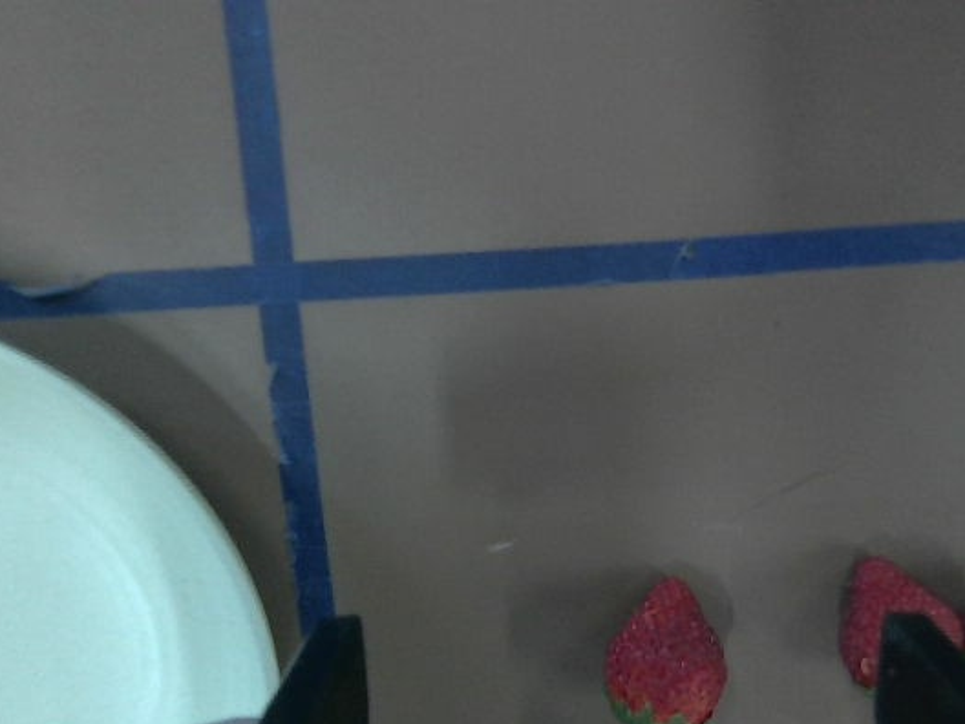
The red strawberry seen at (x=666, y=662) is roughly 0.028 m across.
